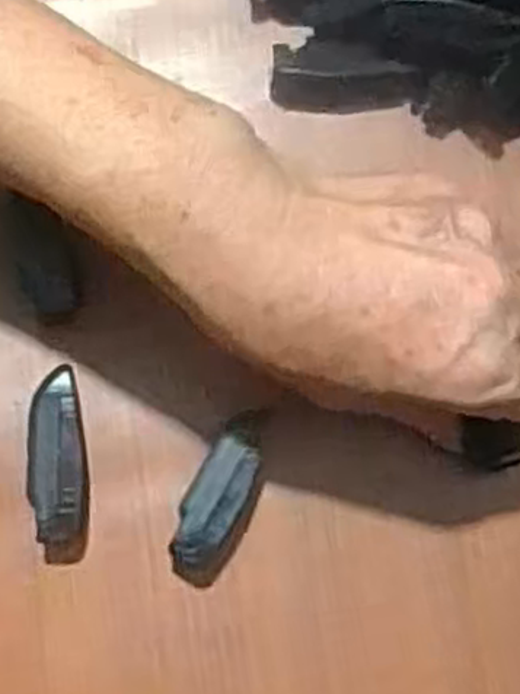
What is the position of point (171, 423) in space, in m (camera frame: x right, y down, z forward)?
(-0.031, 0.025, 0.349)

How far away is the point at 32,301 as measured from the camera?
350 millimetres

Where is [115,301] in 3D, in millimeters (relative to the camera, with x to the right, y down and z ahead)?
(-49, -16, 343)

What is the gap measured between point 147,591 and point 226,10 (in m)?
0.213

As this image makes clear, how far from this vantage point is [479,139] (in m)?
0.377

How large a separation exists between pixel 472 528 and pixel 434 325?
105 mm

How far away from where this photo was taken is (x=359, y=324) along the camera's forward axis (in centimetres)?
27.6

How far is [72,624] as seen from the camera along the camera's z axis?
1.116ft

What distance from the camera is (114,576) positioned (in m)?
0.343

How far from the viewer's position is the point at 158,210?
26.3 centimetres

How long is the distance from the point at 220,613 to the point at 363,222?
0.143 m

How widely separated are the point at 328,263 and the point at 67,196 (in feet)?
0.239

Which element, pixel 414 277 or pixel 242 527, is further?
pixel 242 527

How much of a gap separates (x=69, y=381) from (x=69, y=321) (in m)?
0.021

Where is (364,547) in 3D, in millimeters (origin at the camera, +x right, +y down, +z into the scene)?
(34, 66, 352)

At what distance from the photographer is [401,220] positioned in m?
0.286

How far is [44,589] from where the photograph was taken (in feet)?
1.116

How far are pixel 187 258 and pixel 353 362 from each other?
0.178ft

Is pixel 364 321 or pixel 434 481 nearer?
pixel 364 321

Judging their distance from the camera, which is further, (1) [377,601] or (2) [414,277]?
(1) [377,601]

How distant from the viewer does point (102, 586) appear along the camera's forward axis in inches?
13.50
